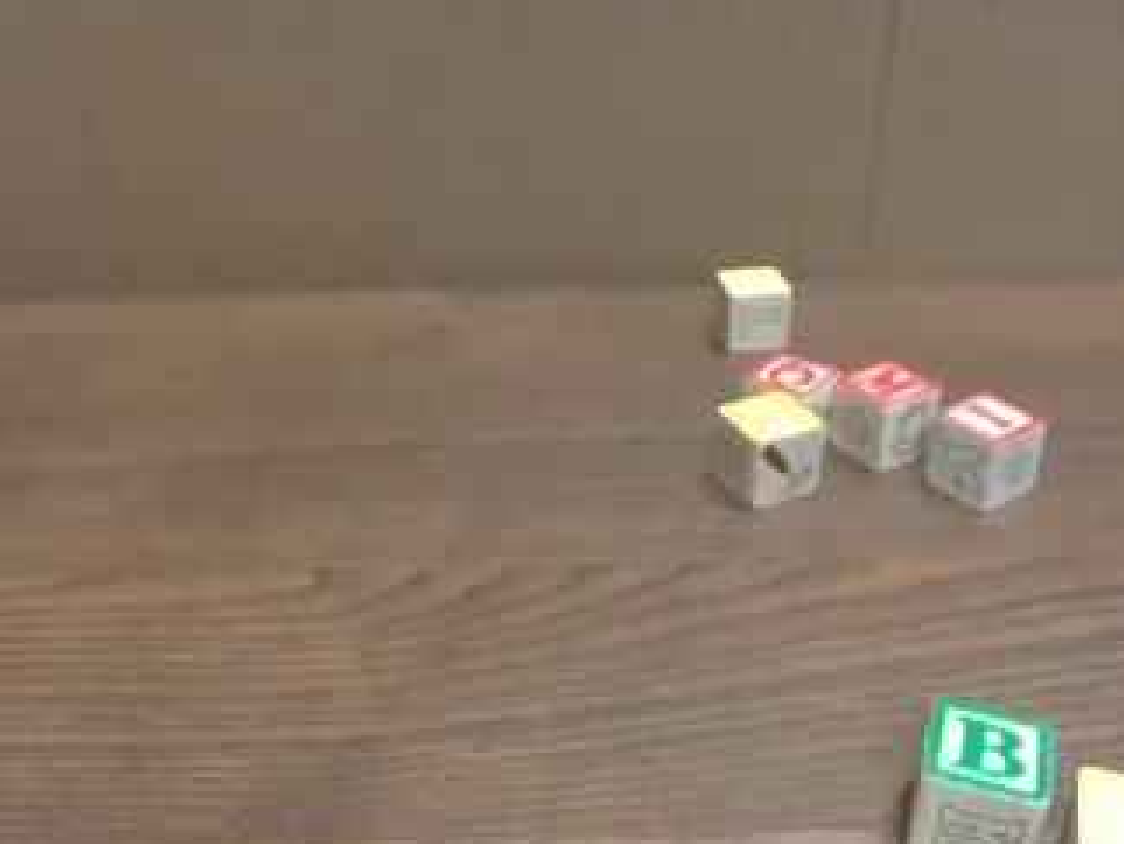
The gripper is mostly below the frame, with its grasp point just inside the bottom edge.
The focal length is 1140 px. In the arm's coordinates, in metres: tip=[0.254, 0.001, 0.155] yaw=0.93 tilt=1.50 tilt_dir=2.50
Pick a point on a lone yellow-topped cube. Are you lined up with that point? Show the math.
Lone yellow-topped cube: at (758, 309)
Going straight down, the gripper lands: below the image
Offset right in the image: about 0.088 m
Offset up in the image: about 0.416 m
Image right, in the arm's axes = (cos(yaw), sin(yaw)) = (cos(0.93), sin(0.93)) = (0.598, 0.802)
Image up, in the arm's axes = (-sin(yaw), cos(yaw)) = (-0.802, 0.598)
Move = offset right * image right + offset up * image up = 0.088 * (0.598, 0.802) + 0.416 * (-0.802, 0.598) = (-0.281, 0.319) m
Goal = tip + move = (0.254, 0.001) + (-0.281, 0.319) = (-0.027, 0.320) m
Distance to move = sqrt((-0.281)^2 + 0.319^2) = 0.425 m
Lined up (within 0.02 m)? 0.425 >= 0.02, so no
